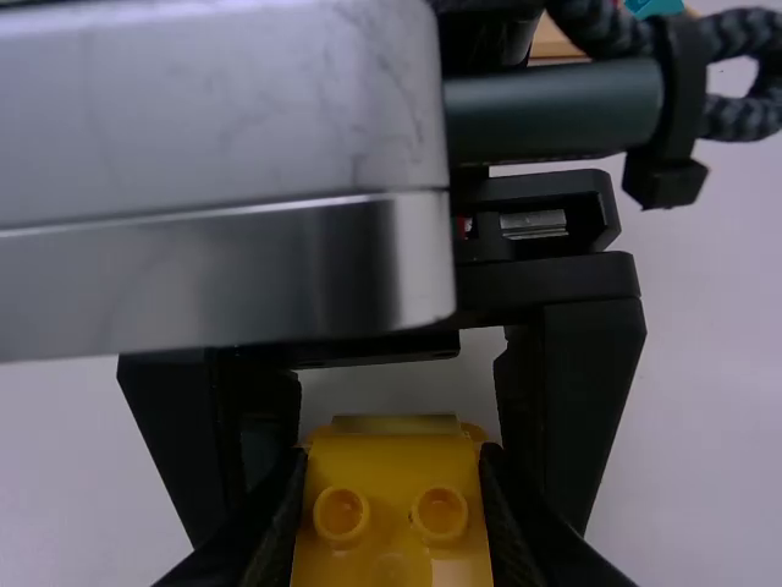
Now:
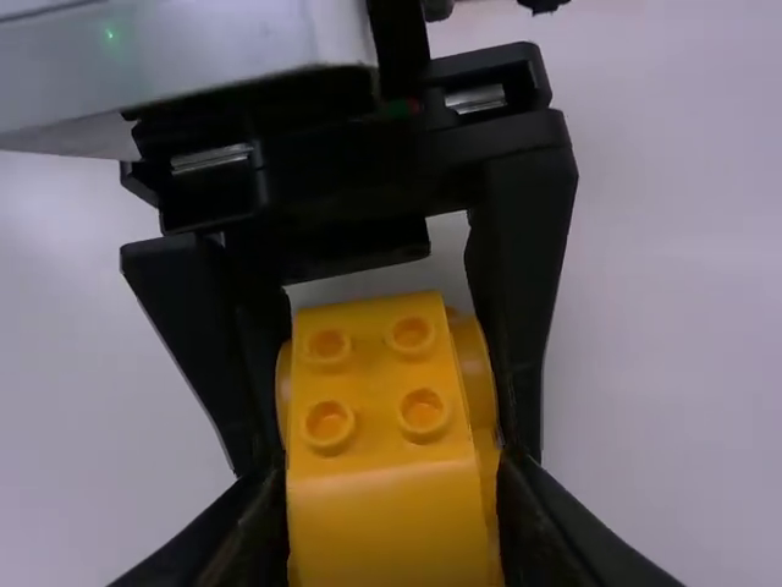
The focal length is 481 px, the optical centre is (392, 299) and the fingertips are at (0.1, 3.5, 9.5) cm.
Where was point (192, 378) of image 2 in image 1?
[170, 488]
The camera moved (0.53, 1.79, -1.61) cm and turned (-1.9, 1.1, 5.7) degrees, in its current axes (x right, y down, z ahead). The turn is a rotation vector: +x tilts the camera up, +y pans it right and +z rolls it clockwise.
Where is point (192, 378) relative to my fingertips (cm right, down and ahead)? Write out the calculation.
Same point in image 1: (170, 488)
Lens distortion: small
With the camera's turn undone = (170, 488) rotated by (1.9, -1.1, -5.7) degrees = (181, 493)
Parallax in y = 493 − 378 = 115 px
Pixels from centre = 493 − 299 = 194 px
Depth = (focal length × move down − pixels from centre × move ahead) / parallax = (481 × 1.79 − 194 × (-1.61)) / 115 = (860.99 − (-312.34)) / 115 = 1173.33 / 115 = 10.2 cm
Right of the camera = (x − centre x) × depth / focal length = (192 − 392) × 10.2 / 481 = -4.2 cm
Down from the camera = (y − centre y) × depth / focal length = (378 − 299) × 10.2 / 481 = 1.7 cm
From the fingertips = (right, down, depth) − fingertips = (-4.2, 1.7, 10.2) − (0.1, 3.5, 9.5) = (-4.3, -1.8, 0.7) cm
Would closing now pinch that exact spot? maybe
